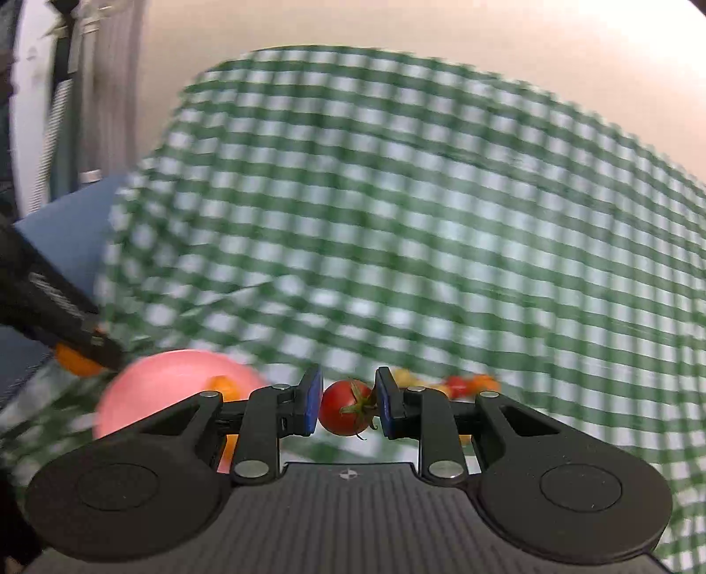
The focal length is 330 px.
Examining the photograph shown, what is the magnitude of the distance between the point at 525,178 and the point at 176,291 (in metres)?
0.639

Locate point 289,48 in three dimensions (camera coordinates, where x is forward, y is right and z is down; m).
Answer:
(0.538, -0.127, -0.514)

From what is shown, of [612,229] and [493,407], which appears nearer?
[493,407]

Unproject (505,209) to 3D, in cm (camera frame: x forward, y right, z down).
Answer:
(53.4, 27.9, -15.5)

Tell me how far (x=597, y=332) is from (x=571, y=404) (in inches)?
5.89

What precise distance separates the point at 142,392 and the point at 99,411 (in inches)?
2.45

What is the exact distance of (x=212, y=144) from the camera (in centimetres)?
54.2

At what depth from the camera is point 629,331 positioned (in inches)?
16.86

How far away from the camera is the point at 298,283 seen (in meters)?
0.539

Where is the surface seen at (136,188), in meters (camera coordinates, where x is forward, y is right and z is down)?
(0.437, -0.350, -0.175)

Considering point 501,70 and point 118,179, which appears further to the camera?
point 501,70

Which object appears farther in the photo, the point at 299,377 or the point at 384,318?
the point at 384,318

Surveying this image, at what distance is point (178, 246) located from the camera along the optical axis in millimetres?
511

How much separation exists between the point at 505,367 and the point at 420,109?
466 millimetres

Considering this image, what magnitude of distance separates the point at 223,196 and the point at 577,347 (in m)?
0.669

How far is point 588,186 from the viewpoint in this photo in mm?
498

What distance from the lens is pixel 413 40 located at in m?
0.561

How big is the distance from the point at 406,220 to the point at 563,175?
335 mm

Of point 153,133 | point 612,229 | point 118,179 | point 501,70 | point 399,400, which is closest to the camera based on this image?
point 399,400

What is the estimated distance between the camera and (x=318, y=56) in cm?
52.8

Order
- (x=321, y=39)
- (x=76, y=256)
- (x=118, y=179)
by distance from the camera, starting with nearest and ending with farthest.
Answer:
(x=76, y=256), (x=118, y=179), (x=321, y=39)

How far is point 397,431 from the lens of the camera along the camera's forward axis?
0.094 meters

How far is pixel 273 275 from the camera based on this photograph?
53.9cm
